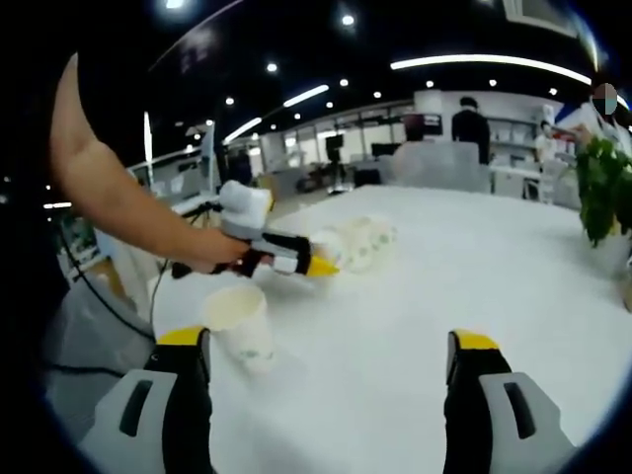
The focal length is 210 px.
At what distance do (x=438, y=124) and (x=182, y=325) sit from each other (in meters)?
3.350

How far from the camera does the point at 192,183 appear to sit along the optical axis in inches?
195.02

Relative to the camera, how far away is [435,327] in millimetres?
222

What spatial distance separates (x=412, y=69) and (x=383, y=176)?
257.1 centimetres

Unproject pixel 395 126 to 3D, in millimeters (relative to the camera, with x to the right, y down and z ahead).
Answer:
(1762, -2883, 4576)

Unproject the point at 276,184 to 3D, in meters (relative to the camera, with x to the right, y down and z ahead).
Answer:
(-1.273, -1.446, 5.189)

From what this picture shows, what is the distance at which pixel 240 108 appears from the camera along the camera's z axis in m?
4.101

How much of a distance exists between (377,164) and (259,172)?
3.268 meters

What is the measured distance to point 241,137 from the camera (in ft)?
16.559

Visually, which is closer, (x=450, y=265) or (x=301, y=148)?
(x=450, y=265)

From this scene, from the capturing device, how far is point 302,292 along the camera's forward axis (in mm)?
341

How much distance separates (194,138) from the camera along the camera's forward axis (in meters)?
4.699

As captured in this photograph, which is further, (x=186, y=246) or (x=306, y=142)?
(x=306, y=142)

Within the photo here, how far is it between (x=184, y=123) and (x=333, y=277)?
219.61 inches

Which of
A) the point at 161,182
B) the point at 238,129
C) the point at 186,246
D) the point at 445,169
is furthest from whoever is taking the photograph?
the point at 238,129

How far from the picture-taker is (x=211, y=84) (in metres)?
2.616

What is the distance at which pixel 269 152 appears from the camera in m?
5.365

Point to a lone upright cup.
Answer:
[240,321]
